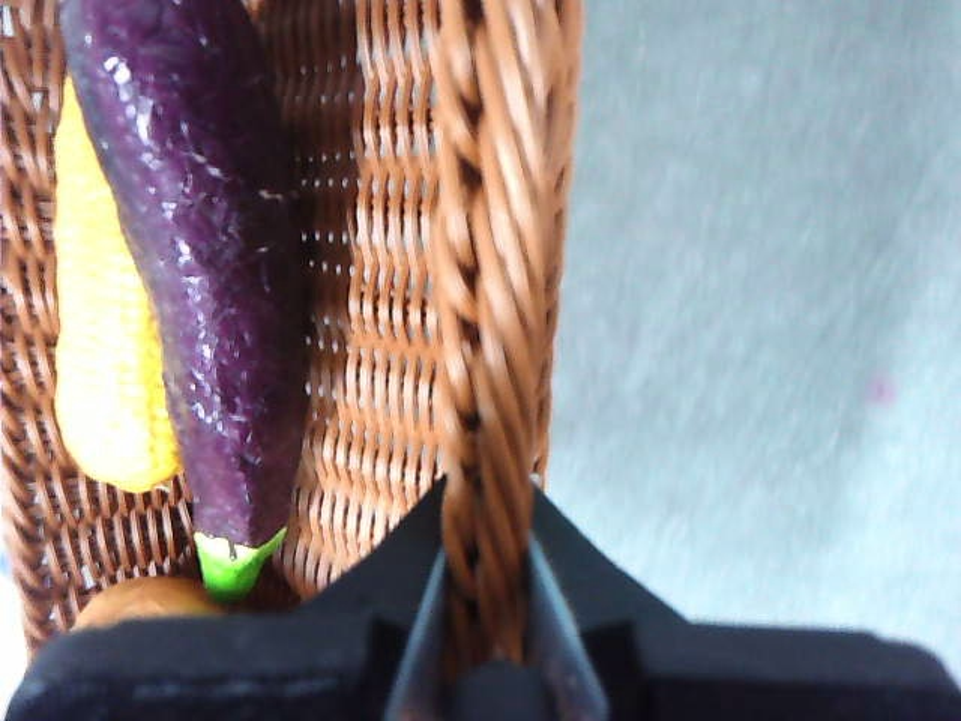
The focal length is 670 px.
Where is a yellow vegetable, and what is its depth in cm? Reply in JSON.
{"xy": [102, 361], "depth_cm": 18.9}
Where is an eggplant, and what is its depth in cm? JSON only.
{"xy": [203, 256], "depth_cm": 15.3}
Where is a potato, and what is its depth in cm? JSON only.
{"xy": [143, 601], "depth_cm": 21.1}
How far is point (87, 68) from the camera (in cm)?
13.8
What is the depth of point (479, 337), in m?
0.097
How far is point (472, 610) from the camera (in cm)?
10.5
